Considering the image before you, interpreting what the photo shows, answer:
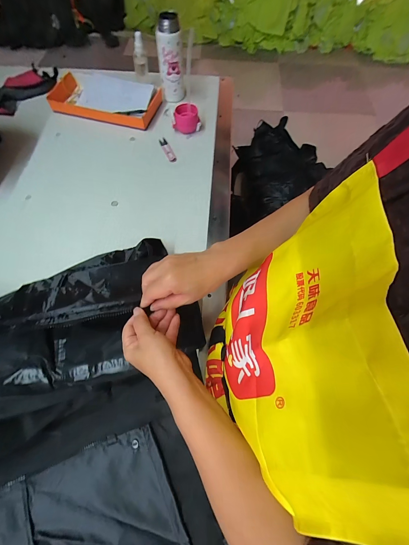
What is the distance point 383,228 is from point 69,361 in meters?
0.450

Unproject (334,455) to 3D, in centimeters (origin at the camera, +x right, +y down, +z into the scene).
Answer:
(7.7, 11.1, 14.0)

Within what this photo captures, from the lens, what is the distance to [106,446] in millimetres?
361

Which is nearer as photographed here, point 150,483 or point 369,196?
point 369,196

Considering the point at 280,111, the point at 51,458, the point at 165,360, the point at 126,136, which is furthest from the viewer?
the point at 280,111

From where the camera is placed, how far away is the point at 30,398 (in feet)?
1.130

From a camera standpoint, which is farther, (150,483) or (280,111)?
(280,111)

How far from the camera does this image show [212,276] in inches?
12.11

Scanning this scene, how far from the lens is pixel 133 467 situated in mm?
352

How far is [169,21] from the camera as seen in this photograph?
24.51 inches

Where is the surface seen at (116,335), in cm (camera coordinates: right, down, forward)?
(-15.5, 11.3, 40.1)

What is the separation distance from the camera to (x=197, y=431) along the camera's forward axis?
23.2cm

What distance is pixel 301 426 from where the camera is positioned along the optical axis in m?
0.165

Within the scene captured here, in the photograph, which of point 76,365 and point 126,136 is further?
point 126,136

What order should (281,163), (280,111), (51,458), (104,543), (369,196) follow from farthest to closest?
(280,111)
(281,163)
(51,458)
(104,543)
(369,196)

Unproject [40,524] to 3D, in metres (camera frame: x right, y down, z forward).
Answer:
(-0.240, 0.369, 0.311)

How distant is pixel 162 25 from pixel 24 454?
3.116 ft

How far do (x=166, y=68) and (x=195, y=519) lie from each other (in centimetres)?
102.2

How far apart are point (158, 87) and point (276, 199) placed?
2.323 feet

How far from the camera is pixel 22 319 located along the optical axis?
32.0 centimetres

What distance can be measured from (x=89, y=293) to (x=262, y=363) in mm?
282

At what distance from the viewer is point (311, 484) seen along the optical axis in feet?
0.485

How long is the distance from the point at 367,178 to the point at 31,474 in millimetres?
581
